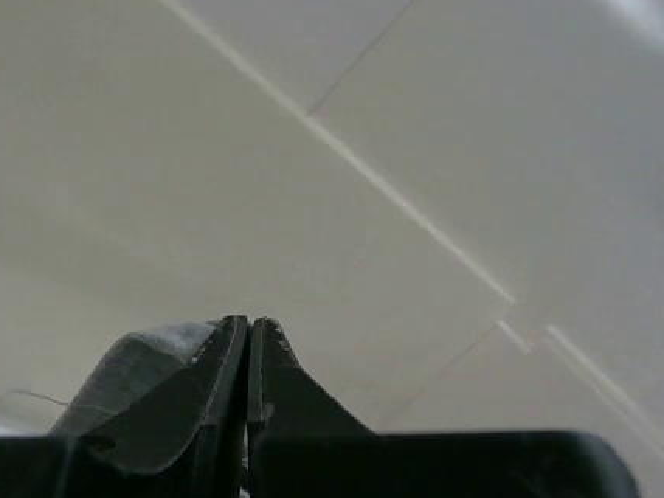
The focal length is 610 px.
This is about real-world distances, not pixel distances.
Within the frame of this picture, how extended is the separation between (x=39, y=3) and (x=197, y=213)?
0.268 meters

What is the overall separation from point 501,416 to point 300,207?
19.34 inches

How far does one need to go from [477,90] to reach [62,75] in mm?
460

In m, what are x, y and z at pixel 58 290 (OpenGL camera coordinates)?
(-0.313, -0.048, -0.662)

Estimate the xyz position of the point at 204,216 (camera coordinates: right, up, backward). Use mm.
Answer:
(-147, 37, -682)

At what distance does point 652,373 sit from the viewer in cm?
134.4

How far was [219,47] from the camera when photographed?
1.909 feet

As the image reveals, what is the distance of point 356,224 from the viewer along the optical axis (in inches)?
30.63

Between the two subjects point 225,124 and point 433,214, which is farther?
point 433,214

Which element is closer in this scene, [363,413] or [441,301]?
[441,301]

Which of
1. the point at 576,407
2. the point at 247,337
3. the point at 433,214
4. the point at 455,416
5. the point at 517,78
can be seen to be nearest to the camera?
the point at 247,337

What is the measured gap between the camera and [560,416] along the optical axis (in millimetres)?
912

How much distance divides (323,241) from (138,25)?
1.141ft

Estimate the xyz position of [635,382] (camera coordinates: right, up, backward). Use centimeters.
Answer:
(64.0, -28.4, -134.2)

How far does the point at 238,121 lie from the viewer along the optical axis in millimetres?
632

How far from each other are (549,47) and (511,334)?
18.24 inches

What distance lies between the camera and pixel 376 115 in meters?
0.699

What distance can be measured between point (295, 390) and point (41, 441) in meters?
0.064

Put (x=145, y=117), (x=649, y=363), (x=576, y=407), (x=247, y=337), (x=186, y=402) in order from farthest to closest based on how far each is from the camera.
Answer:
(x=649, y=363), (x=576, y=407), (x=145, y=117), (x=247, y=337), (x=186, y=402)

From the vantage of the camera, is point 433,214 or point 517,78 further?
point 433,214

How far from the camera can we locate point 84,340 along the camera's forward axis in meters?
0.718

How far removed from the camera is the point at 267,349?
0.115 metres

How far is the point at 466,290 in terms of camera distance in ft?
3.063
